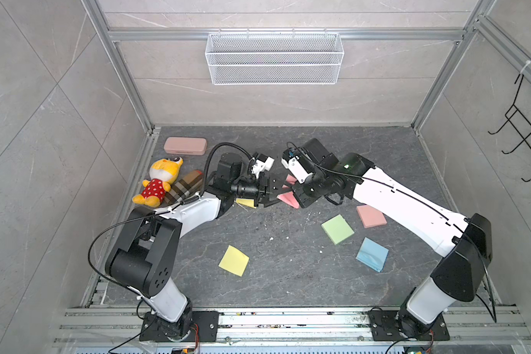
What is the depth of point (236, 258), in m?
0.877
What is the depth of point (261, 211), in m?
0.974
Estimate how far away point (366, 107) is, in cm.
120.2
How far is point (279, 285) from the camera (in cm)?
82.1
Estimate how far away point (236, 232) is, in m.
0.922
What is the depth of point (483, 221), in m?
0.452
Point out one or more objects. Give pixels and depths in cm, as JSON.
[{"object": "green memo pad", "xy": [337, 229], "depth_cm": 92.7}, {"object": "torn yellow page", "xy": [234, 260], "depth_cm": 86.7}, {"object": "pink eraser case", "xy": [195, 146], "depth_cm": 112.6}, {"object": "blue memo pad", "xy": [374, 255], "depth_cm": 86.6}]
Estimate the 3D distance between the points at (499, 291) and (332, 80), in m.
0.837
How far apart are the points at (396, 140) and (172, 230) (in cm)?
101.8
